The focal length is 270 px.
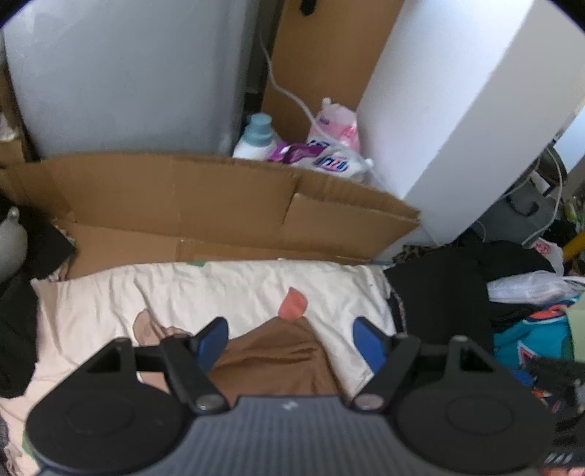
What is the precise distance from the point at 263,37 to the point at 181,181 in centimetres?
39.9

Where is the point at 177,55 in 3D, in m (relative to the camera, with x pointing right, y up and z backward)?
(-0.166, 0.285, -0.285)

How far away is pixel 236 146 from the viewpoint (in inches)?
18.15

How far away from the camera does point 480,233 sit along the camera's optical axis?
0.710 meters

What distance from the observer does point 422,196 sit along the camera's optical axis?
448 millimetres

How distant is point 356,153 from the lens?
45.4 centimetres

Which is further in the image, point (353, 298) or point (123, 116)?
point (353, 298)

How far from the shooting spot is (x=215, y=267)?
0.519 metres

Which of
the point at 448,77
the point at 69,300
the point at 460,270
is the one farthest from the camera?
the point at 460,270

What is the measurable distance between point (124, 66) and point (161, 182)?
0.214 m

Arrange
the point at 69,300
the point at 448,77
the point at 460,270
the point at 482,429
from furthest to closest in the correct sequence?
the point at 460,270
the point at 69,300
the point at 448,77
the point at 482,429

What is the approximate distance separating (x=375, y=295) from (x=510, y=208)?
609 millimetres

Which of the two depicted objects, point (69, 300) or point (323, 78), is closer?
point (69, 300)

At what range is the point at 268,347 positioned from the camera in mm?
443

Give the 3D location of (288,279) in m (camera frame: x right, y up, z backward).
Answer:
(-0.010, -0.048, -0.537)

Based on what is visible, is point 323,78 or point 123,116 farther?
point 323,78

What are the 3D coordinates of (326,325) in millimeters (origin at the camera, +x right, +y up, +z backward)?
(63, -135, -503)

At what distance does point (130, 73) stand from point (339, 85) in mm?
472

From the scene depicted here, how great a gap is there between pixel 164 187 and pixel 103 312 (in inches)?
10.26

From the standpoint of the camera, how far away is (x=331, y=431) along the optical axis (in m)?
0.049

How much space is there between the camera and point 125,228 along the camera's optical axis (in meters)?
0.506

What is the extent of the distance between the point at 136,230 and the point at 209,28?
426mm

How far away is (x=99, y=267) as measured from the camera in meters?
0.473
